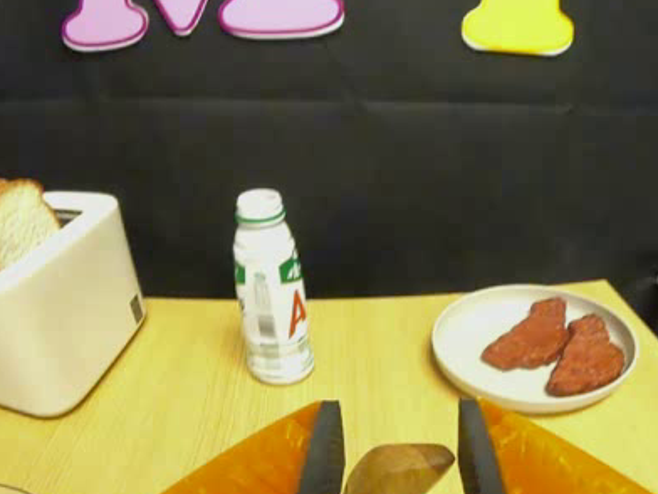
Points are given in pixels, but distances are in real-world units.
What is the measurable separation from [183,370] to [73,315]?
12.9cm

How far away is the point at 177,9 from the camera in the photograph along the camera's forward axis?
1.914 feet

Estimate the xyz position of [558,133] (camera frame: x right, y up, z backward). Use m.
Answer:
(0.318, 0.174, -0.688)

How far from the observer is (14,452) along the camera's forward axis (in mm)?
388

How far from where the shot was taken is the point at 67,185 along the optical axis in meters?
0.68

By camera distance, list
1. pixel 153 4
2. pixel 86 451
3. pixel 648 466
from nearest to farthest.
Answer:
pixel 648 466 < pixel 86 451 < pixel 153 4

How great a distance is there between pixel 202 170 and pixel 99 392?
343 mm

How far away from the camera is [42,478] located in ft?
1.20

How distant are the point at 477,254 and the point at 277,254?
40.8 centimetres

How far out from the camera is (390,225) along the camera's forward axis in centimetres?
73.1

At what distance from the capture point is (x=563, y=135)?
690mm

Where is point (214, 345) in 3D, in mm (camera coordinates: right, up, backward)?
(-124, -122, -566)

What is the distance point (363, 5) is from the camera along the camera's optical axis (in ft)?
1.95

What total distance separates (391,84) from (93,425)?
1.808 ft

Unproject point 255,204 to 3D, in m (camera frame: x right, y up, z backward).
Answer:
(-0.060, 0.038, -0.437)

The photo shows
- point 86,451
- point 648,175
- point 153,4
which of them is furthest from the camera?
point 648,175

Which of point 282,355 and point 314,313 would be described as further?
point 314,313

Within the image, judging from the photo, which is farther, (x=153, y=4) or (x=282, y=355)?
(x=153, y=4)

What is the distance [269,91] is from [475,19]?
0.930 ft

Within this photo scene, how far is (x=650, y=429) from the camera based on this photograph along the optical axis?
37.9 cm

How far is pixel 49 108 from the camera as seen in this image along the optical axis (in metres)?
0.62

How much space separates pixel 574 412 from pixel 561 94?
0.48 m

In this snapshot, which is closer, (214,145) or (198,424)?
(198,424)
